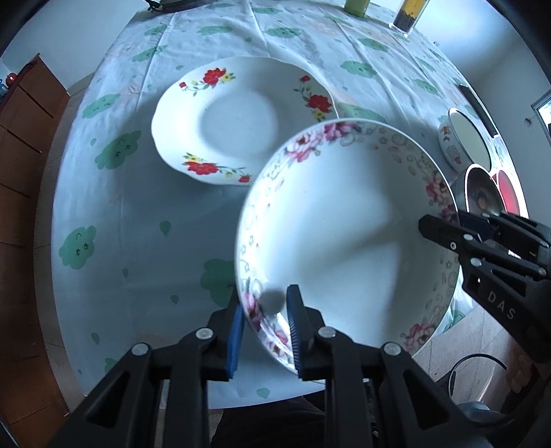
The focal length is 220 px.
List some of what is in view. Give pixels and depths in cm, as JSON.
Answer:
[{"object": "large white pink-flowered bowl", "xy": [347, 226], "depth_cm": 14.4}, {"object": "white red-flowered plate", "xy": [241, 120], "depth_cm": 20.4}]

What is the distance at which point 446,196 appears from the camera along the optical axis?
129 millimetres

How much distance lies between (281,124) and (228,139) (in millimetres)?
56

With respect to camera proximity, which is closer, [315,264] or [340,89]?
[315,264]

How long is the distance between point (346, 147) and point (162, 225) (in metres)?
0.16

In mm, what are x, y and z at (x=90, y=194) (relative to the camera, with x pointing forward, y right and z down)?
(173, -205, -37)

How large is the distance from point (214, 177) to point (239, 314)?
0.11 meters

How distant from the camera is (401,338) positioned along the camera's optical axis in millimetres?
129

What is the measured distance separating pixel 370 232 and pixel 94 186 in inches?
10.93

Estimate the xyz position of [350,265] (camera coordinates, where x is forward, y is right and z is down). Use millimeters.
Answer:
(143, 53, 28)

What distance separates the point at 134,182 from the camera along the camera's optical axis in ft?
0.59

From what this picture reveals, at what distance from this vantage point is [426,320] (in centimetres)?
12.7

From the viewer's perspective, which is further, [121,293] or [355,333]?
[121,293]

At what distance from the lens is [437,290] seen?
132 mm

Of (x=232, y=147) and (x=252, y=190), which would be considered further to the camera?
(x=232, y=147)

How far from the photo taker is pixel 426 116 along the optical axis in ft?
0.81

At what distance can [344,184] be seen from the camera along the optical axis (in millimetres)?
142

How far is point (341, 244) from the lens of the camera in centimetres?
14.3
